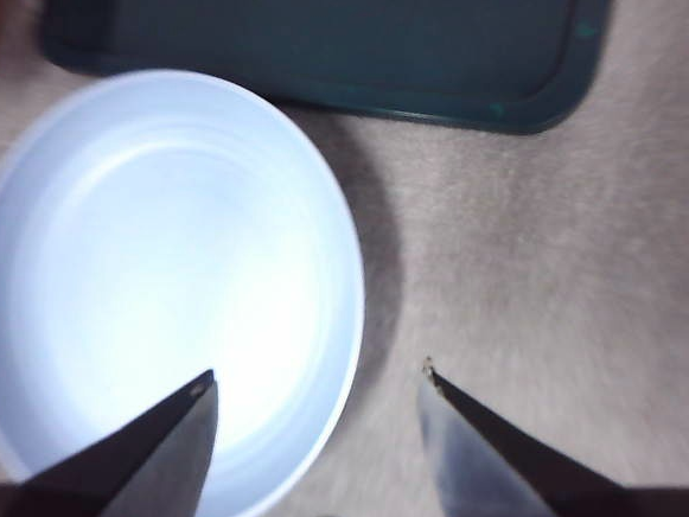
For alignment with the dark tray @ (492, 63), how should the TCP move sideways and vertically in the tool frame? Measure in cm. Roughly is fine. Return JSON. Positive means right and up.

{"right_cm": 7, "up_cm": 8}

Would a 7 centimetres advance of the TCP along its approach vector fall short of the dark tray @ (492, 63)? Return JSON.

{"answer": true}

